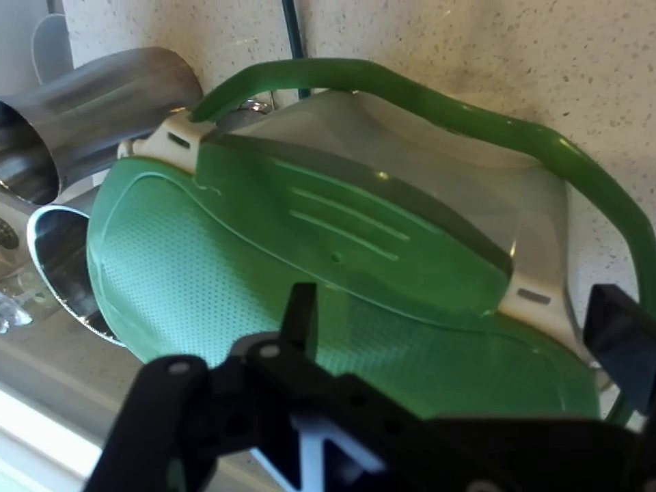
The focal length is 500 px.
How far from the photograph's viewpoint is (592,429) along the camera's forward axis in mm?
90

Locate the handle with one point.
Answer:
(530, 139)

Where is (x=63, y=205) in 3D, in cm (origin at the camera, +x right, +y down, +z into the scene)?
(-24.3, -3.7, 47.7)

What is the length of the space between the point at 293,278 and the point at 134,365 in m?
0.590

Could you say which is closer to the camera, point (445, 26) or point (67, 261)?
point (445, 26)

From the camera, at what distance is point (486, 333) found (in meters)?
0.164

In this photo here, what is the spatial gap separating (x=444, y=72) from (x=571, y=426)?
1.033ft

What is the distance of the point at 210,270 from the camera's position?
7.58 inches

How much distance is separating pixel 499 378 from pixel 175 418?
11.4 centimetres

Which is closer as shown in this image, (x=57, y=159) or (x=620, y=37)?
(x=620, y=37)

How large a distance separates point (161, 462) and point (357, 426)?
0.107ft

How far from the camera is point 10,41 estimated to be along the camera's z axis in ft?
2.501

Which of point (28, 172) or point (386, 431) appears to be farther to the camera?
point (28, 172)

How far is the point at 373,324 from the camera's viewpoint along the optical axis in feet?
0.571

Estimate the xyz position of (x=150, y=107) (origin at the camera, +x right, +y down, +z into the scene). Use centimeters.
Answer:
(-14.7, -11.5, 42.6)

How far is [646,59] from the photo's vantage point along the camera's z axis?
300 millimetres

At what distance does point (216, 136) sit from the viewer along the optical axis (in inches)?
7.16

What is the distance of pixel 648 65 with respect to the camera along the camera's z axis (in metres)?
0.302
